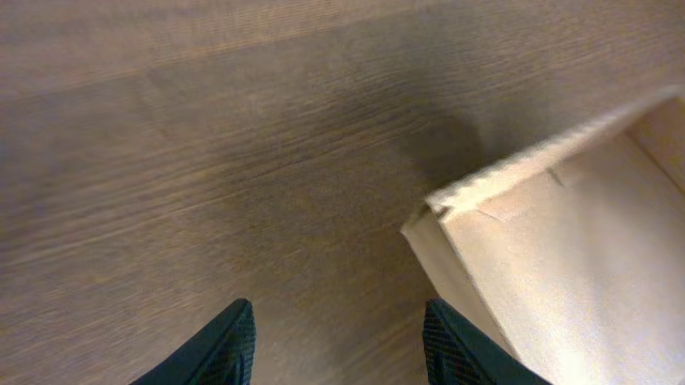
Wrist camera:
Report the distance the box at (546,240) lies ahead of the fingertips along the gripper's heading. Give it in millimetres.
Roughly 96 mm.
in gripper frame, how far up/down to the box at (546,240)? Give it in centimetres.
Down by 3.9 cm.
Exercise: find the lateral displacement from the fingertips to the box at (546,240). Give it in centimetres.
Right by 11.8 cm.
